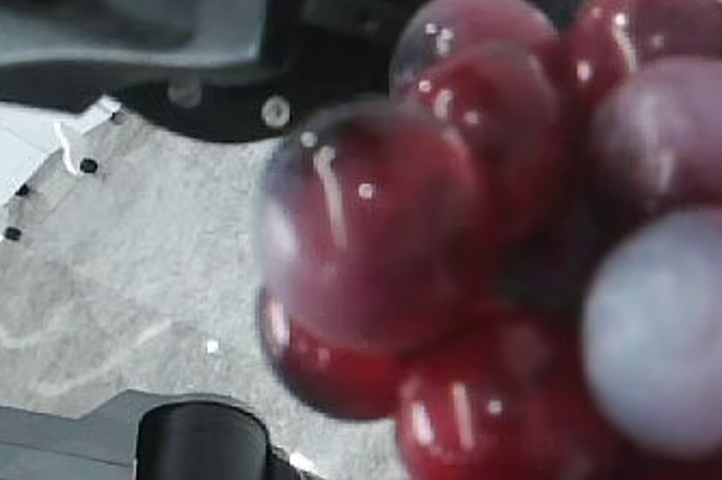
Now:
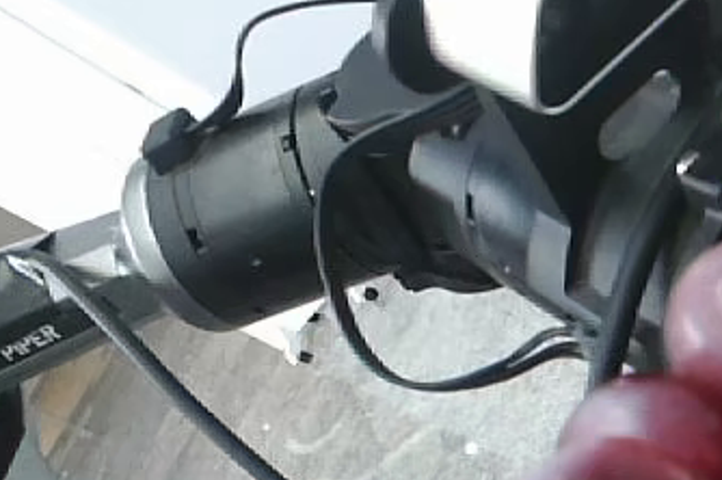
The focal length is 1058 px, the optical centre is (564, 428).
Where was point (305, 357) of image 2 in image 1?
[13, 234]
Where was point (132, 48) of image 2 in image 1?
out of view
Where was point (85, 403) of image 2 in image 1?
out of view
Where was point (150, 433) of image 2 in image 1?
out of view
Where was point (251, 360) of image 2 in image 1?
out of view
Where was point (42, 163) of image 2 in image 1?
out of view
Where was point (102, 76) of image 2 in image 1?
out of view
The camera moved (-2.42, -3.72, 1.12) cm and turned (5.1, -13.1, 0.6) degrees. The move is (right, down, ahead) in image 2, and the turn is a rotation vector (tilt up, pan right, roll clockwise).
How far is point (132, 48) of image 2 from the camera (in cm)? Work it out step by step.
Same point in image 1: out of view, so can't triangulate
Depth by eye ≈ 113.5 cm
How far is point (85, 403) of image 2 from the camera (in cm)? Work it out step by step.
Same point in image 1: out of view, so can't triangulate
Depth by eye ≈ 445.2 cm
